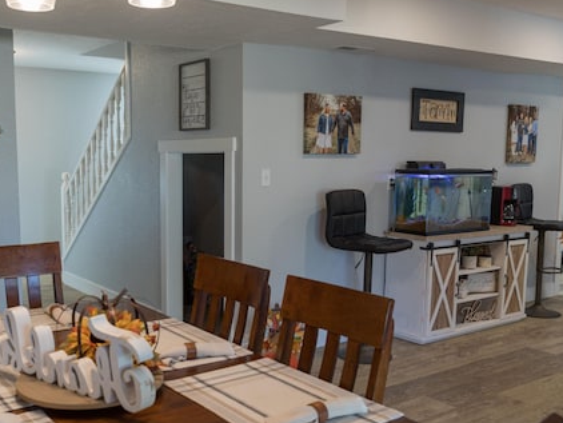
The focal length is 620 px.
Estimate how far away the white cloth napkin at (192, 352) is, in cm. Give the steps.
Edge pixels: (158, 356), (233, 347)
True span ~ 21.5 cm
Span in pixels = sqrt((233 - 158)**2 + (356 - 347)**2) = 76 px
Distance from the camera = focal length * true span / span in pixels = 620 * 21.5 / 76 = 175.4 cm
